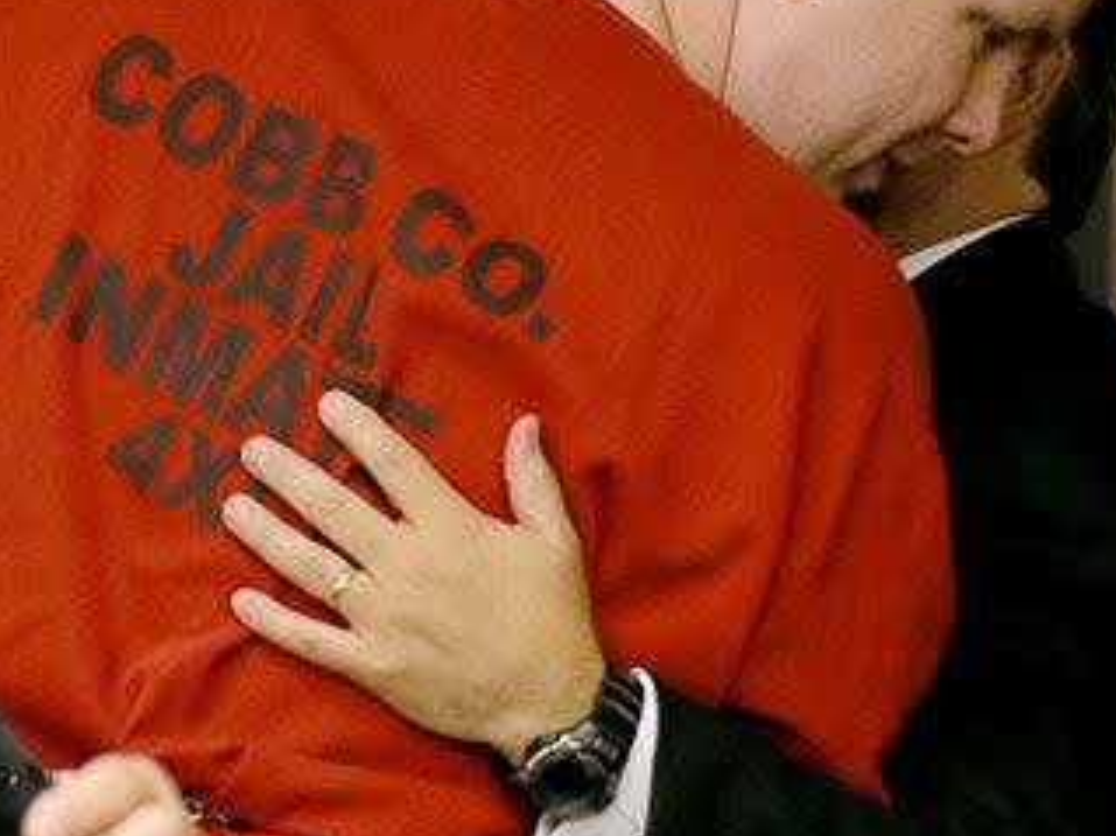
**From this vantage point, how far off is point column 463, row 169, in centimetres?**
176.4 centimetres.

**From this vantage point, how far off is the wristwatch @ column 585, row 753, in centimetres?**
174.5 centimetres.

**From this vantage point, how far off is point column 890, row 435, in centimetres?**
178.1 centimetres.

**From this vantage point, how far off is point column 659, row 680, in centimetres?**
177.3 centimetres.

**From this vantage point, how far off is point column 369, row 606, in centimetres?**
172.6 centimetres.

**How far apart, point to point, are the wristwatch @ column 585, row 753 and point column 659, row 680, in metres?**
0.046 metres.

